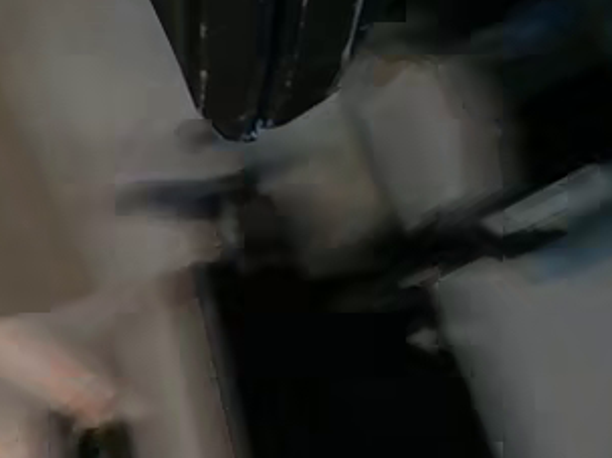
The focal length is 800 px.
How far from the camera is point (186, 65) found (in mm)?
88

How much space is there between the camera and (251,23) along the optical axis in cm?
8.1

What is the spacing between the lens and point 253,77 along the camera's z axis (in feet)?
0.29

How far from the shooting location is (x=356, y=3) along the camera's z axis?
80 millimetres

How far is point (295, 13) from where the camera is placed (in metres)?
0.08

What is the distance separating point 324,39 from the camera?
84 millimetres

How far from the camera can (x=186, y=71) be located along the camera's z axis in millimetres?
90

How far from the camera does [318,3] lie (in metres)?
0.08

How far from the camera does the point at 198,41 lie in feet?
0.28
